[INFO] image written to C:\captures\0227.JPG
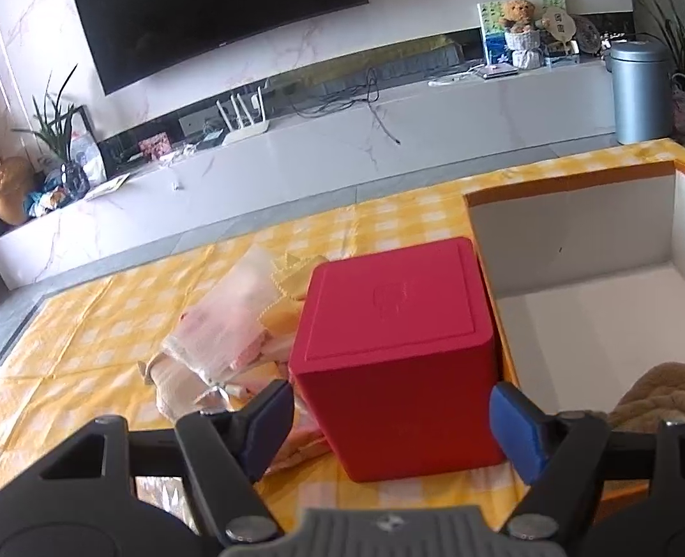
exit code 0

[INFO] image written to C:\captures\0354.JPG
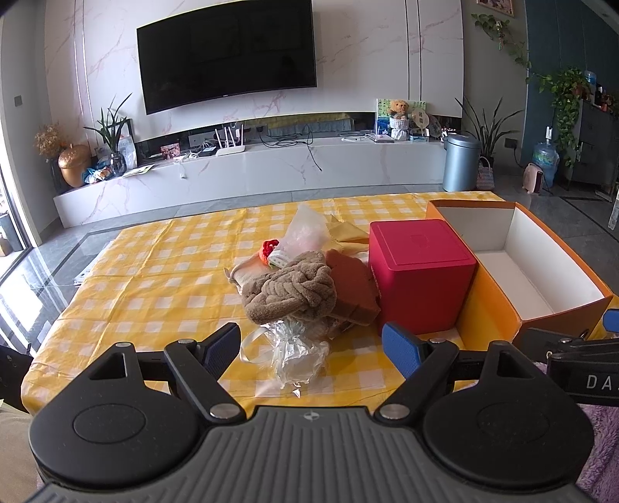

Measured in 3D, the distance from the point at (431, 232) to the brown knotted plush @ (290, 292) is 0.21 metres.
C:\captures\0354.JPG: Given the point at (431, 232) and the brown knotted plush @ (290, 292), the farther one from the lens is the point at (431, 232).
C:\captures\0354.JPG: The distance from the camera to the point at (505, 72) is 1.63 metres.
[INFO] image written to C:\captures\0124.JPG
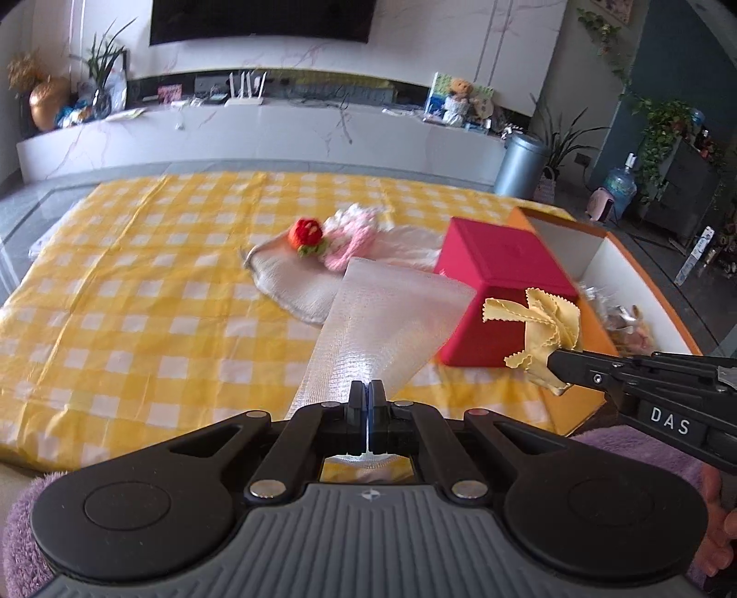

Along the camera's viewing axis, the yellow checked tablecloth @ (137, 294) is 0.34 metres out.
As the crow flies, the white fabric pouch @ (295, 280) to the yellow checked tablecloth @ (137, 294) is 0.20 metres.
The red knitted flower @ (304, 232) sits 0.39 metres from the camera.
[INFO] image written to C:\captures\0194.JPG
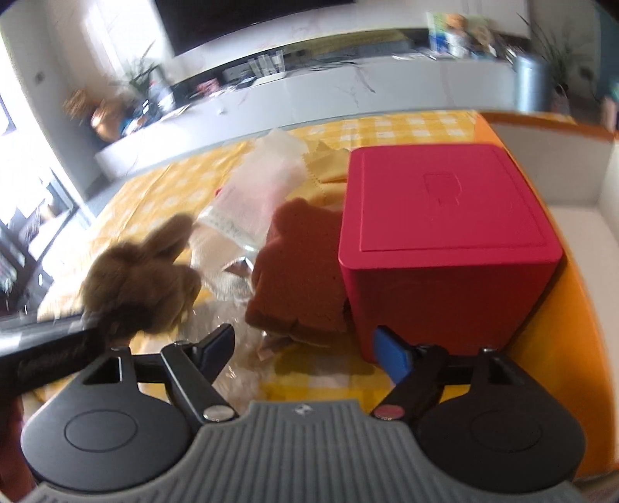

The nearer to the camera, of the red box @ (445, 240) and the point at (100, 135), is the red box @ (445, 240).
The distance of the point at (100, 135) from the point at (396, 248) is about 2.67 metres.
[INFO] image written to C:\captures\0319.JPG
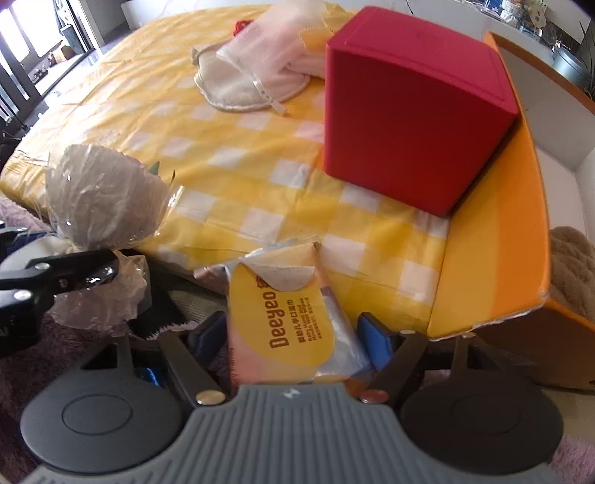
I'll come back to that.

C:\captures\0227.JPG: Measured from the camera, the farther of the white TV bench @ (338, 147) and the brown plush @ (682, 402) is the white TV bench.
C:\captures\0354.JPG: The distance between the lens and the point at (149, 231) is 0.68 metres.
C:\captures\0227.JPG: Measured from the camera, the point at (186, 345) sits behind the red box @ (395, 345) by 0.14 metres.
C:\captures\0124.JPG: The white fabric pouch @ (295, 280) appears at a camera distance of 0.39 metres.
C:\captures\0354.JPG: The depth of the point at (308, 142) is 1.79 metres.
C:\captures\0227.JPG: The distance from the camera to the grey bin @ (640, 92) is 1.39 metres.
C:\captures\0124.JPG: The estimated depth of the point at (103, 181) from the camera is 1.33 metres.
